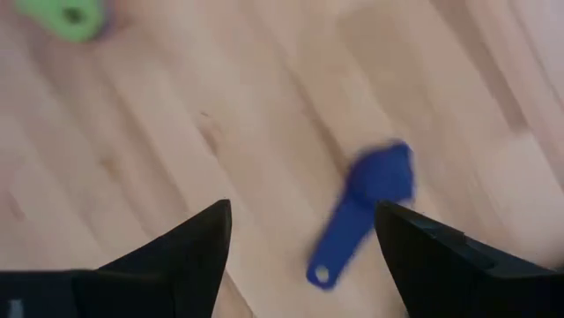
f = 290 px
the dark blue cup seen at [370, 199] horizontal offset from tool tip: right 6.0 cm
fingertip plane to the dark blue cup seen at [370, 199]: 10.4 cm
